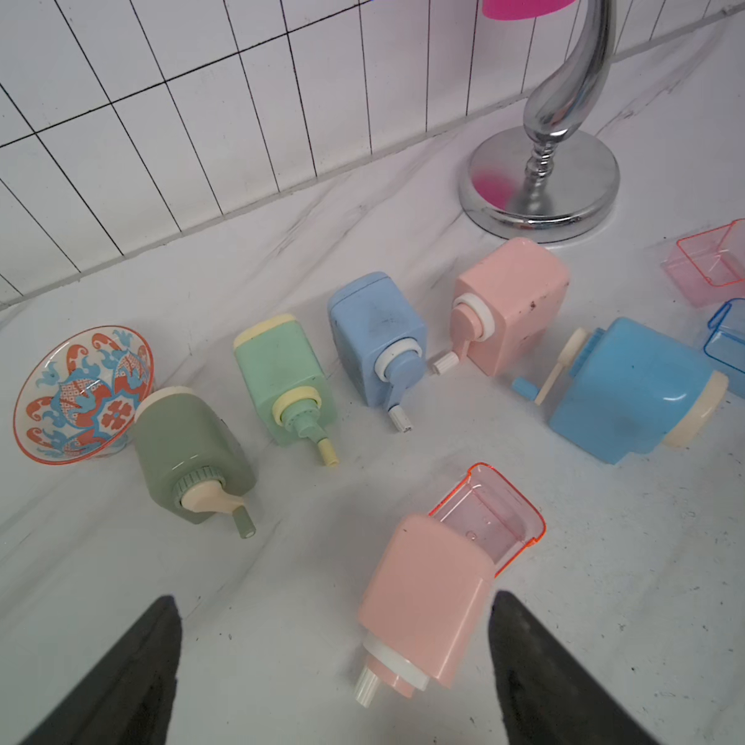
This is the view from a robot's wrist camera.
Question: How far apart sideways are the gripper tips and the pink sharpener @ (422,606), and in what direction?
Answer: Maybe 5.1 centimetres right.

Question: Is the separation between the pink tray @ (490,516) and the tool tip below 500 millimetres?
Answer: Yes

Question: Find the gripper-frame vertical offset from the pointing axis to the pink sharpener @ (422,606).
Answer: Shift 9.8 centimetres down.

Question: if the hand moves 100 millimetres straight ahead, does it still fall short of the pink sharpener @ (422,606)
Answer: No

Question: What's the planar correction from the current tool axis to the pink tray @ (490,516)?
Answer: Move the gripper 11.9 centimetres right and 12.4 centimetres down.

